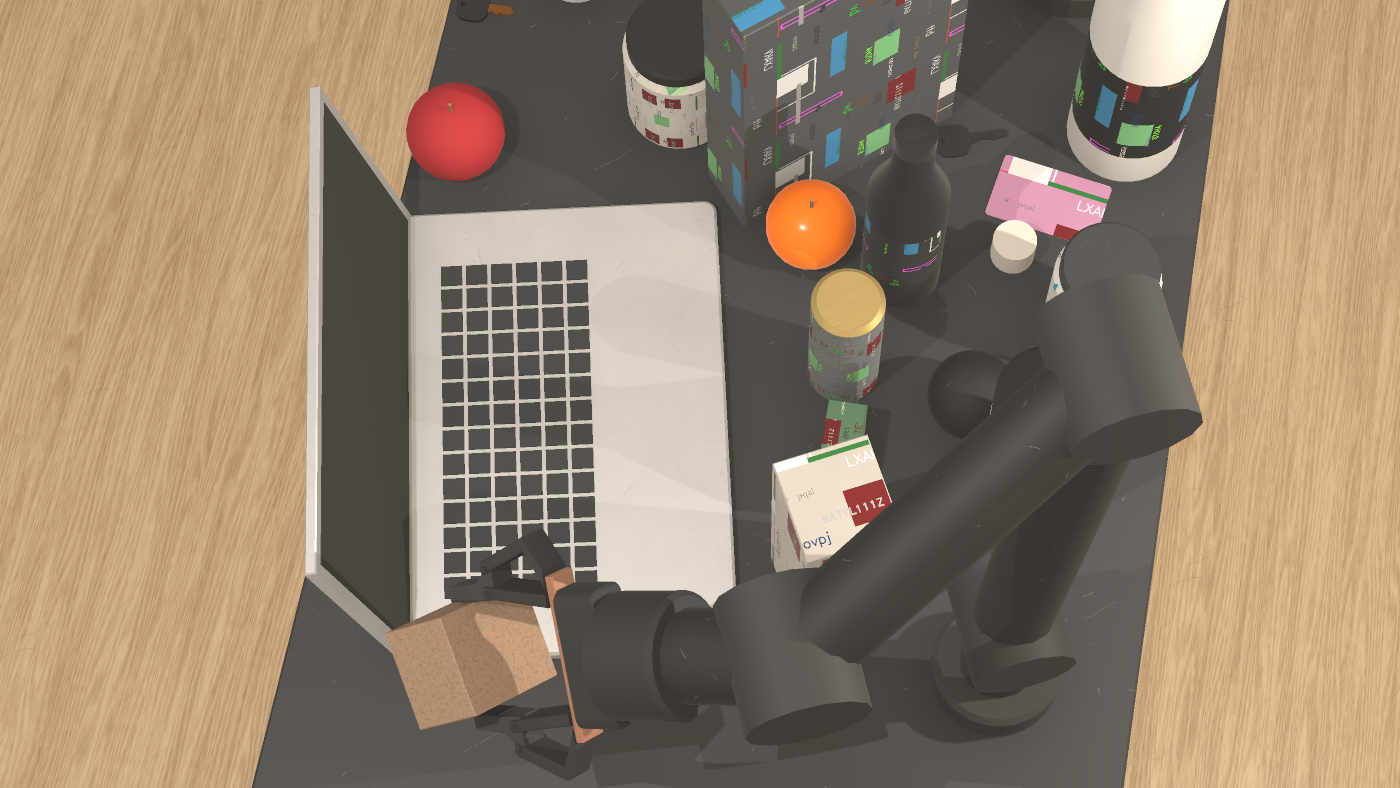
Camera-to-card at <1046, 198> range? Round it. Tell me briefly. It's 7 feet away.
Camera-to-jar at <667, 72> range? Round it. Tell me briefly. It's 7 feet away.
Camera-to-box at <469, 659> range? Round it. Tell me briefly. It's 5 feet away.
Camera-to-ball at <963, 390> range? Round it. Tell me briefly. It's 6 feet away.
